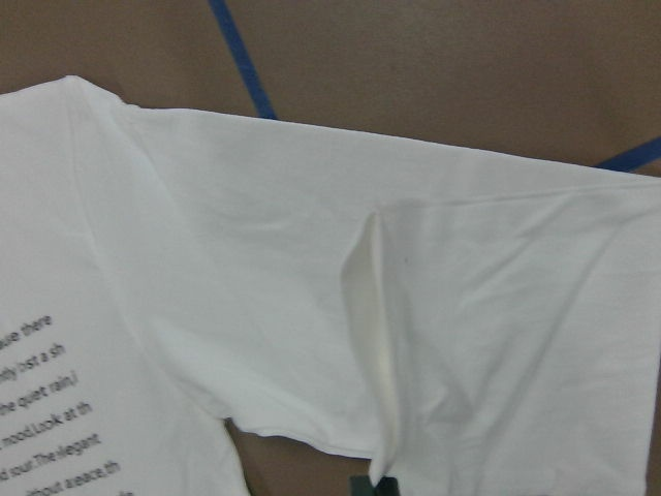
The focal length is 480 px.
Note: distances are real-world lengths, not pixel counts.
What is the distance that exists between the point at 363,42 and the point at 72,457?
1.126 feet

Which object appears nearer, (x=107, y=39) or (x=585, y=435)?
(x=585, y=435)

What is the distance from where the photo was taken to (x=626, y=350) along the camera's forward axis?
0.25 metres

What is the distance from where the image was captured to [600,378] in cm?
25.6

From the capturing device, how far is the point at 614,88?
244 millimetres

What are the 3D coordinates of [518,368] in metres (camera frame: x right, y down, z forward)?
(0.102, 0.067, 0.261)

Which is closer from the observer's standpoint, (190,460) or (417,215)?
(417,215)

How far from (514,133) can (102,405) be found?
1.042ft

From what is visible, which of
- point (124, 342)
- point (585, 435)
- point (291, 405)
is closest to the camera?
point (585, 435)

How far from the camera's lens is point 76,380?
0.34 m

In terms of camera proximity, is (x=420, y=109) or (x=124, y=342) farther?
(x=124, y=342)

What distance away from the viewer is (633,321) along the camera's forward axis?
0.818 feet

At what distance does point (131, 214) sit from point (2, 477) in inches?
9.21

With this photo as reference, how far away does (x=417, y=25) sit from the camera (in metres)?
0.27

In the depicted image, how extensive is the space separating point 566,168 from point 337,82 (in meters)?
0.14

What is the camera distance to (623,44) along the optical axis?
0.794ft

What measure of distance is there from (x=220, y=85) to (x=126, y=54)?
73 mm

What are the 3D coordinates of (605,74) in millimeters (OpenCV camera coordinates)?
(141, -88, 245)

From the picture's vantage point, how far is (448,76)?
26.5 centimetres

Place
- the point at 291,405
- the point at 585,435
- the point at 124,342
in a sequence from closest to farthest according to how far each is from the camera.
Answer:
the point at 585,435, the point at 291,405, the point at 124,342

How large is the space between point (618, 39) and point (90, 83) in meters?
0.32

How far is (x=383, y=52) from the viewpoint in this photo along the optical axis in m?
0.27

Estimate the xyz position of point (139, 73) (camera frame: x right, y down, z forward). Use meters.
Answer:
(-0.127, -0.114, 0.316)
